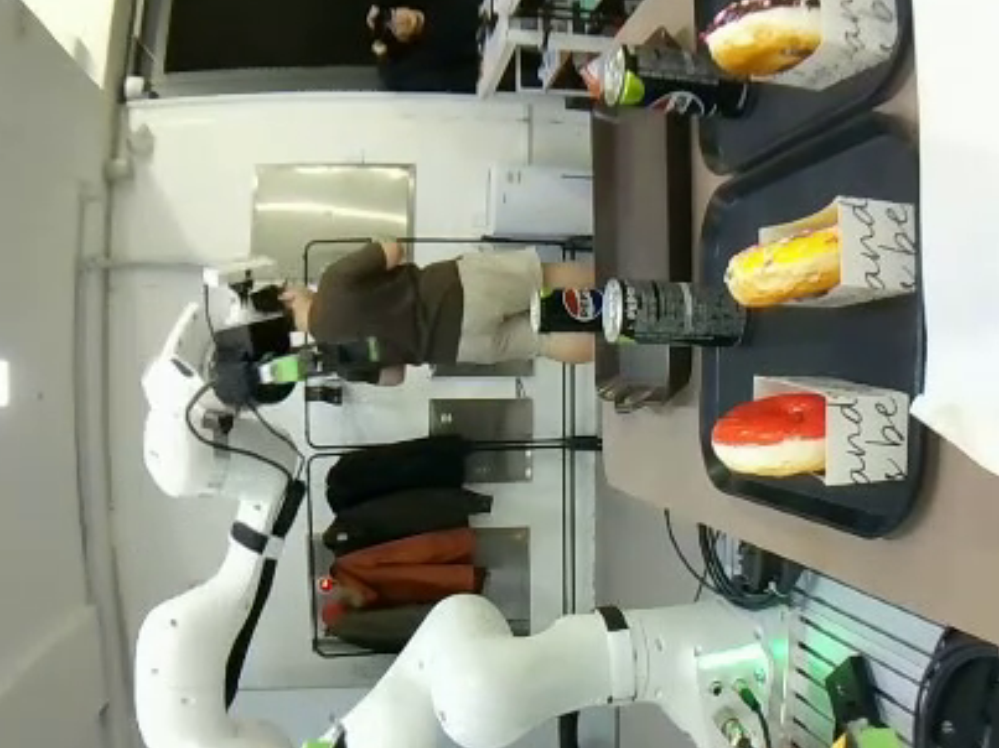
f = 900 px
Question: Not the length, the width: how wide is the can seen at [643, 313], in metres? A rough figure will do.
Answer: Roughly 0.05 m.

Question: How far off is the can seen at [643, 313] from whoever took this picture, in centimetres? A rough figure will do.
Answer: Roughly 70 cm.

